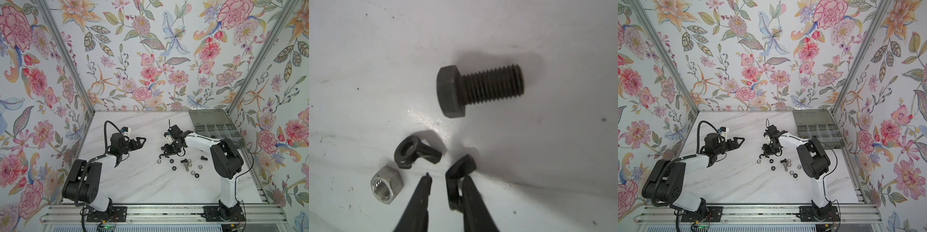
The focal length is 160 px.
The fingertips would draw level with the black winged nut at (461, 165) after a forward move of one centimetre.
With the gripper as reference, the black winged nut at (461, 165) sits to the right.
